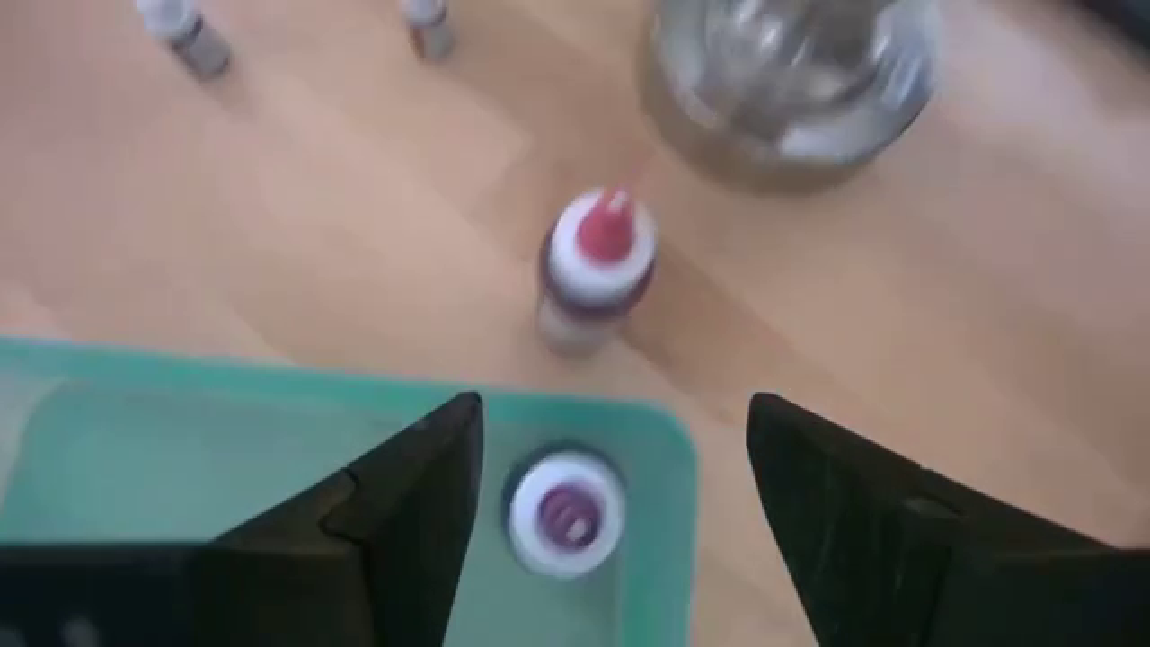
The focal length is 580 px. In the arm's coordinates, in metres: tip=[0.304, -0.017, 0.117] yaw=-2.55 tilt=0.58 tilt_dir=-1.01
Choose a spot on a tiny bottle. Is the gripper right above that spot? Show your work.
Tiny bottle: at (433, 42)
Going straight down, the gripper lands at: (592, 439)
Offset right in the image ≈ -0.073 m
Offset up in the image ≈ 0.175 m
Image right, in the arm's axes = (cos(yaw), sin(yaw)) = (cos(-2.55), sin(-2.55)) = (-0.830, -0.558)
Image up, in the arm's axes = (-sin(yaw), cos(yaw)) = (0.558, -0.830)
Move = offset right · image right + offset up · image up = -0.073 · (-0.830, -0.558) + 0.175 · (0.558, -0.830) = (0.158, -0.105) m
New position = tip + move = (0.304, -0.017) + (0.158, -0.105) = (0.462, -0.122) m
Length of the move = √(0.158² + (-0.105)²) = 0.190 m
Lined up (within 0.02 m)? 0.190 ≥ 0.02, so no
